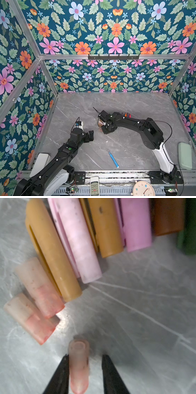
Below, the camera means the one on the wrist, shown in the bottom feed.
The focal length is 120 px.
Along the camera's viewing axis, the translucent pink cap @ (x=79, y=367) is 8.7 centimetres out.
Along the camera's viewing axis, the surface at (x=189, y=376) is 10.2 centimetres out.
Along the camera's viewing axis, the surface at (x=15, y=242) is 7.5 centimetres out.
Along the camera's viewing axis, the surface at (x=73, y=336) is 9.3 centimetres out.
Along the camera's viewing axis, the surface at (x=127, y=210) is 6.3 centimetres out.
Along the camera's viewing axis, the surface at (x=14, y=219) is 7.2 centimetres out.
